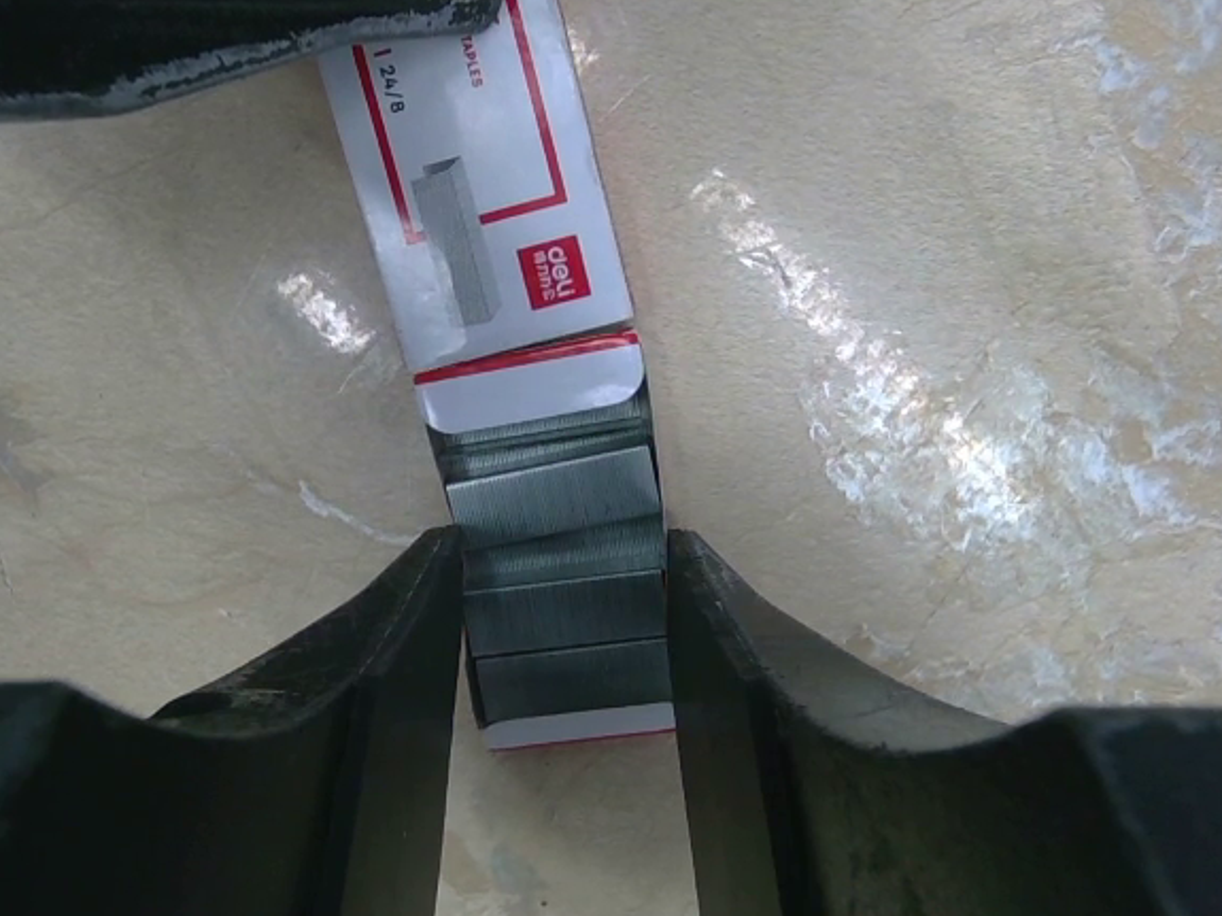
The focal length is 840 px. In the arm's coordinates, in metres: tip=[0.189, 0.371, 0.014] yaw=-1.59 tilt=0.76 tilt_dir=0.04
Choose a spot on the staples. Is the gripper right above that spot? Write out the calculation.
Staples: pixel (553, 564)
Spot straight below the gripper: (565, 549)
Gap right in the image ~ -0.001 m
Gap up in the image ~ -0.001 m
Image right, in the arm's axes = (cos(yaw), sin(yaw)) = (cos(-1.59), sin(-1.59)) = (-0.019, -1.000)
Image up, in the arm's axes = (-sin(yaw), cos(yaw)) = (1.000, -0.019)
Move = gap right * image right + gap up * image up = -0.001 * (-0.019, -1.000) + (-0.001) * (1.000, -0.019) = (-0.001, 0.001) m
New position = tip + move = (0.189, 0.371) + (-0.001, 0.001) = (0.188, 0.372) m
Length of the move = sqrt((-0.001)**2 + 0.001**2) = 0.001 m
Lined up (within 0.02 m)? 0.001 < 0.02, so yes
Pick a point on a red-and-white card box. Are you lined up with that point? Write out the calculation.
Red-and-white card box: pixel (483, 224)
Spot straight below the gripper: (565, 549)
Gap right in the image ~ -0.012 m
Gap up in the image ~ 0.055 m
Image right, in the arm's axes = (cos(yaw), sin(yaw)) = (cos(-1.59), sin(-1.59)) = (-0.019, -1.000)
Image up, in the arm's axes = (-sin(yaw), cos(yaw)) = (1.000, -0.019)
Move = gap right * image right + gap up * image up = -0.012 * (-0.019, -1.000) + 0.055 * (1.000, -0.019) = (0.055, 0.011) m
New position = tip + move = (0.189, 0.371) + (0.055, 0.011) = (0.244, 0.382) m
Length of the move = sqrt(0.055**2 + 0.011**2) = 0.056 m
Lined up (within 0.02 m)? 0.056 >= 0.02, so no
